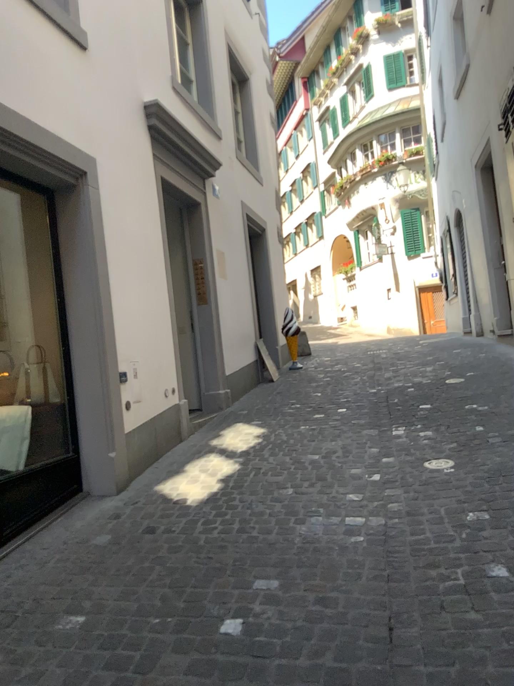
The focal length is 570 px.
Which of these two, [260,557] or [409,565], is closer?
[409,565]

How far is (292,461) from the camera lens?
4051mm

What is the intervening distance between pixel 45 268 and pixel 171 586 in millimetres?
2513

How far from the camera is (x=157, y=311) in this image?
483cm

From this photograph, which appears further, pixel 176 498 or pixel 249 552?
pixel 176 498

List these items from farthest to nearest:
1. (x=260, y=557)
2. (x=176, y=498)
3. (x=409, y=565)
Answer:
(x=176, y=498)
(x=260, y=557)
(x=409, y=565)

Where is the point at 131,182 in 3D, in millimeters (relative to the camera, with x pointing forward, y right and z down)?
(4543, -1013, -1267)

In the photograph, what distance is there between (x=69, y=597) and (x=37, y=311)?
2137 mm

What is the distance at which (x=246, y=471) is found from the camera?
3.91m

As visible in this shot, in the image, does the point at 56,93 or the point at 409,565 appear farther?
the point at 56,93

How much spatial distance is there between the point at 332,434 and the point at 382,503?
1538 mm

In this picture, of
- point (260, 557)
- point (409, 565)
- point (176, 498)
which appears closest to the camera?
point (409, 565)

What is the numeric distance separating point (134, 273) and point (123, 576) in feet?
8.10

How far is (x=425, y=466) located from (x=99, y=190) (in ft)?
9.40

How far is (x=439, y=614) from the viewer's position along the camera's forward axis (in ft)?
6.81

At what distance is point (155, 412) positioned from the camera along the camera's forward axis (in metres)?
4.57

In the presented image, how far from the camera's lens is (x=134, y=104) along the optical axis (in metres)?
4.76

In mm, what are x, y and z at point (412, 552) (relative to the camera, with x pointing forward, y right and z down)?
(2533, 687, 939)

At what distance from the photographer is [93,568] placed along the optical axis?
2.71 metres

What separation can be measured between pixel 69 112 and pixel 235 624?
3.19 meters

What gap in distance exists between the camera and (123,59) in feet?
15.3

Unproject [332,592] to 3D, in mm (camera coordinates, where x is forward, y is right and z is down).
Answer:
(2289, 298, 1010)

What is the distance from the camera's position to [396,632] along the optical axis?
2.01 meters
